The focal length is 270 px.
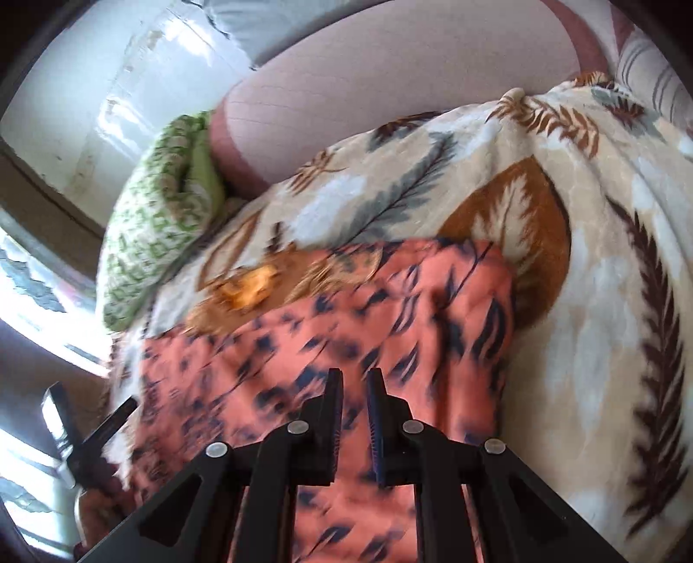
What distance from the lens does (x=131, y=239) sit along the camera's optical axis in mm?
382

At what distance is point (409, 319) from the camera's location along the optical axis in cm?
15.4

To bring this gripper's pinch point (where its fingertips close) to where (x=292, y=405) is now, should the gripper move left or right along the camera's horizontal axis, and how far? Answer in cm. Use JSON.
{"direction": "left", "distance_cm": 4.2}

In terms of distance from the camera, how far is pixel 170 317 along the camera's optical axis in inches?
15.23

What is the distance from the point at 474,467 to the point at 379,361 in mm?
96

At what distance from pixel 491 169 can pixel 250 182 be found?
0.420 m

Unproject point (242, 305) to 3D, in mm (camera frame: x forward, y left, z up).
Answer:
(267, 116, -1)

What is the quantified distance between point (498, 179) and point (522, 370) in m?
0.160

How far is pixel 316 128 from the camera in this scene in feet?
1.172

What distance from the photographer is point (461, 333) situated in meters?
0.129

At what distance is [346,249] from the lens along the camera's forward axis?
22.9 centimetres

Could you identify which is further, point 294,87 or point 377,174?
point 294,87

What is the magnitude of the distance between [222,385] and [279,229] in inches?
7.93

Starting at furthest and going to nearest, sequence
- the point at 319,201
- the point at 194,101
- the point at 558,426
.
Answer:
the point at 194,101
the point at 319,201
the point at 558,426

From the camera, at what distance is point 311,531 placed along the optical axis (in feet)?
0.418

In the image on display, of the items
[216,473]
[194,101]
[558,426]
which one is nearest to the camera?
[216,473]

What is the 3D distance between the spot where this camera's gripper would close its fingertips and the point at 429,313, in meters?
0.055

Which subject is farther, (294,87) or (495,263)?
(294,87)

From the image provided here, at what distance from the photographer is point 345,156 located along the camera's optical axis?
330 mm

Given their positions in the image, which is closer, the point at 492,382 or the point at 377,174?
the point at 492,382

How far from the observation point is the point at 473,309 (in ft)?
0.428

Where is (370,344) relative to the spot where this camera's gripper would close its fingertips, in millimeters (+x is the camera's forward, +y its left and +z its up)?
(35, -11, 12)

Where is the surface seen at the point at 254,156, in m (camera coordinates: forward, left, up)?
(0.400, 0.174, 0.266)

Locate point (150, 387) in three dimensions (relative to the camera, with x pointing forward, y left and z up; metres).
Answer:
(0.282, 0.281, -0.117)

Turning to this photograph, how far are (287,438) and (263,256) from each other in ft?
0.897

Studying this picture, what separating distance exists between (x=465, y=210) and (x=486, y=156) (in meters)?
0.070

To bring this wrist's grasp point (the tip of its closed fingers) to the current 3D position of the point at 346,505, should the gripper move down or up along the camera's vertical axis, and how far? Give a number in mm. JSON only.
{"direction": "down", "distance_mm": 88}
